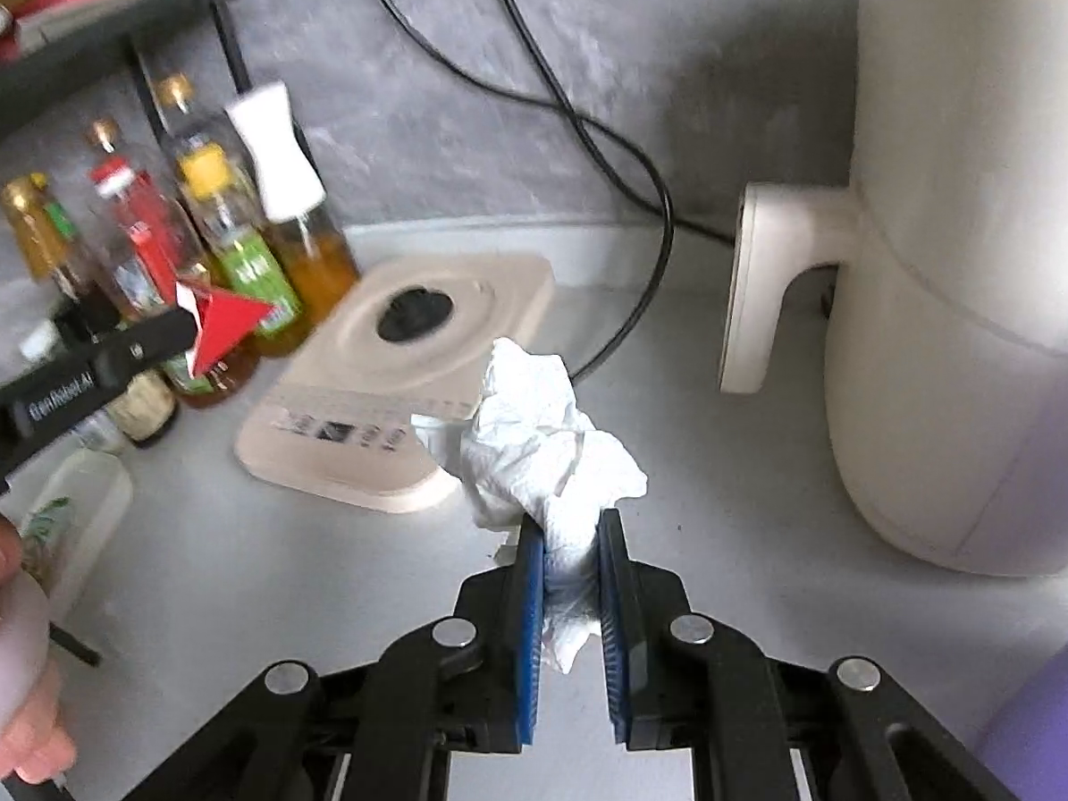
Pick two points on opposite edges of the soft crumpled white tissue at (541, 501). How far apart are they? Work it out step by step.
Real span ~ 3.6 cm
Edges: (490, 529), (630, 453)
Apparent span = sqrt((630 - 490)**2 + (529 - 453)**2) = 159 px
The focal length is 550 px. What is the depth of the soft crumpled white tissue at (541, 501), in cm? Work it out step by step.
Distance from the camera = focal length * real span / apparent span = 550 * 3.6 / 159 = 12.5 cm
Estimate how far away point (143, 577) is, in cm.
27.1
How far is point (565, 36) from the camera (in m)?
0.30
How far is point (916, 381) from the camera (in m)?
0.17
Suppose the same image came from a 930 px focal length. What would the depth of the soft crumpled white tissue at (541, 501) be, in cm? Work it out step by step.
Distance from the camera = focal length * real span / apparent span = 930 * 3.6 / 159 = 21.1 cm
